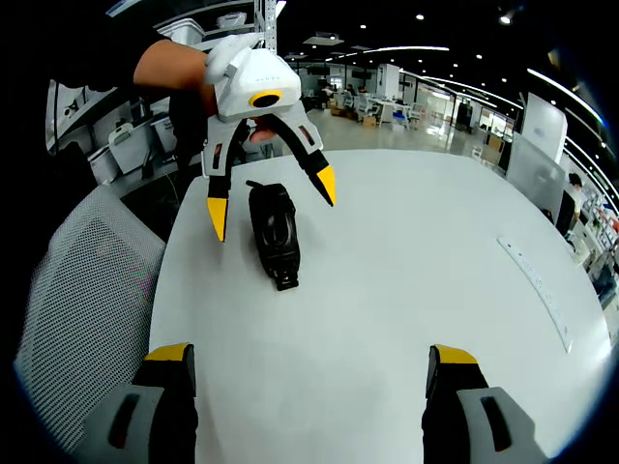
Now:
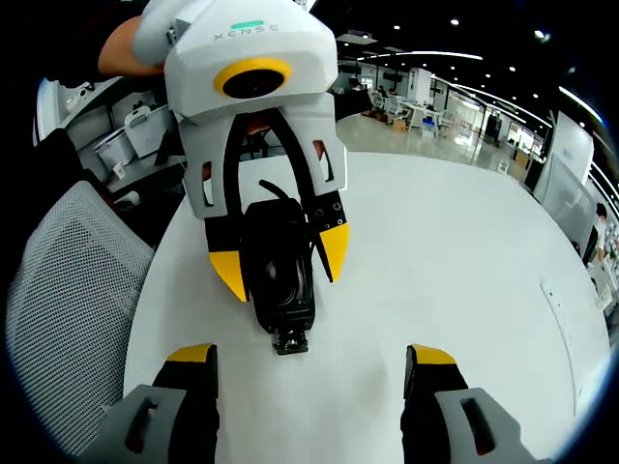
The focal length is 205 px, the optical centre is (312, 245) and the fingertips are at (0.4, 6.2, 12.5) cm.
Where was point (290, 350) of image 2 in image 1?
[286, 284]
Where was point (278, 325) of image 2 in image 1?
[276, 267]
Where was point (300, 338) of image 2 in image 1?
[292, 274]
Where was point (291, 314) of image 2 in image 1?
[284, 255]
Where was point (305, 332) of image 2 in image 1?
[295, 272]
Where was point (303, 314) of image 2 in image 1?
[291, 255]
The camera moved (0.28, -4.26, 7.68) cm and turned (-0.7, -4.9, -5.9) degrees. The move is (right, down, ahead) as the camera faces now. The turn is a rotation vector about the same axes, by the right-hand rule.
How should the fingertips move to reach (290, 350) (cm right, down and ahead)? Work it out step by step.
In image 1: (286, 284)
Lens distortion: too large to triangulate
Estimated depth ≈ 13.8 cm
Right of the camera ≈ -1.6 cm
Down from the camera ≈ 7.8 cm
Offset = (right, down, depth) − fingertips = (-1.6, 7.8, 13.8) − (0.4, 6.2, 12.5) = (-2.0, 1.6, 1.3) cm
Between the fingers? maybe
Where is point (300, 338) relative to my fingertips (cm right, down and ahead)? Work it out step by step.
In image 1: (292, 274)
Lens distortion: too large to triangulate
Estimated depth ≈ 14.1 cm
Right of the camera ≈ -0.9 cm
Down from the camera ≈ 6.9 cm
Offset = (right, down, depth) − fingertips = (-0.9, 6.9, 14.1) − (0.4, 6.2, 12.5) = (-1.3, 0.7, 1.6) cm
Between the fingers? no
